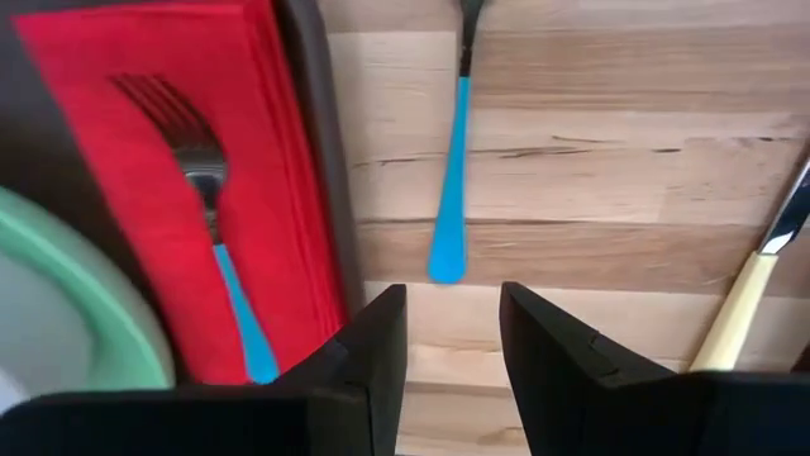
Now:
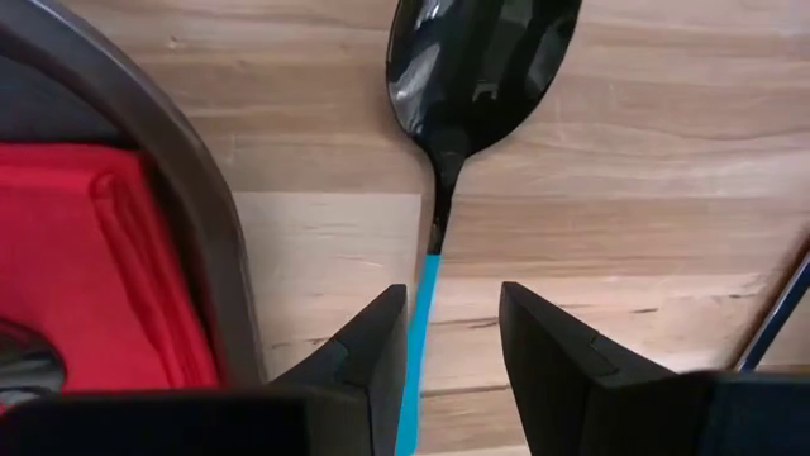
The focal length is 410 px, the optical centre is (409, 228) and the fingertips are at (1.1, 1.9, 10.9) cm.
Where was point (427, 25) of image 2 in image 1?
out of view
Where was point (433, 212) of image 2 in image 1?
[461, 51]
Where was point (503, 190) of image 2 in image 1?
[520, 25]
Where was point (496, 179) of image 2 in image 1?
[515, 16]
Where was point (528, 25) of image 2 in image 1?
out of view
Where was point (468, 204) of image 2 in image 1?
[493, 40]
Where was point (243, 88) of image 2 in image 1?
out of view
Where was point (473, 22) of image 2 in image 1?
out of view
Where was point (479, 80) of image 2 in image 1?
out of view
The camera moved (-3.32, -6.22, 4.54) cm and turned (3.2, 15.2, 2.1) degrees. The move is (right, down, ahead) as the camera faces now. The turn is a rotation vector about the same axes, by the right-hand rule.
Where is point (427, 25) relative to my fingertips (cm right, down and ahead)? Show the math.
Same point in image 1: out of view, so can't triangulate
Depth by eye ≈ 9.5 cm
Right of the camera = (x - centre x) * depth / focal length = (427 - 409) * 9.5 / 410 = 0.4 cm
Down from the camera = (y - centre y) * depth / focal length = (25 - 228) * 9.5 / 410 = -4.7 cm
Offset = (right, down, depth) - fingertips = (0.4, -4.7, 9.5) - (1.1, 1.9, 10.9) = (-0.7, -6.6, -1.4) cm
Would the fingertips close on that exact spot? no
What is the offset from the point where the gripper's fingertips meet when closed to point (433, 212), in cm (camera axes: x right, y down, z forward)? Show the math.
Same point in image 1: (461, 51)
Lens distortion: small
Corrected for the turn = (461, 51) rotated by (-3.2, -15.2, -2.1) degrees = (346, 77)
Disparity in y = 77 - 212 = -135 px
Pixels from centre = 77 - 228 = -151 px
Depth = (focal length * move down - pixels from centre * move ahead) / disparity = (410 * (-6.22) - (-151) * 4.54) / (-135) = (-2550.2 - (-685.54)) / (-135) = -1864.66 / (-135) = 13.8 cm
Right of the camera = (x - centre x) * depth / focal length = (433 - 409) * 13.8 / 410 = 0.8 cm
Down from the camera = (y - centre y) * depth / focal length = (212 - 228) * 13.8 / 410 = -0.5 cm
Offset = (right, down, depth) - fingertips = (0.8, -0.5, 13.8) - (1.1, 1.9, 10.9) = (-0.3, -2.4, 2.9) cm
Would the fingertips close on that exact spot? no
